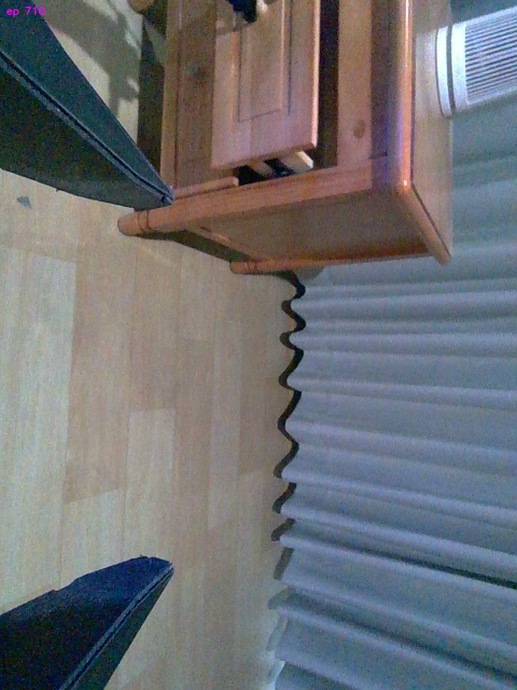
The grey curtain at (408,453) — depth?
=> Approximately 1073 millimetres.
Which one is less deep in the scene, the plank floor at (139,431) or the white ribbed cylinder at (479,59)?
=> The white ribbed cylinder.
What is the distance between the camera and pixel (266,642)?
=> Approximately 1246 millimetres.
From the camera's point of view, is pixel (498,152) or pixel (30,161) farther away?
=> Pixel (498,152).
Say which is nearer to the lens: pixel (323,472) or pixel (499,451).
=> Pixel (499,451).
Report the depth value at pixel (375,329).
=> Approximately 1126 millimetres.
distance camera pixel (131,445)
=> Approximately 802 millimetres.
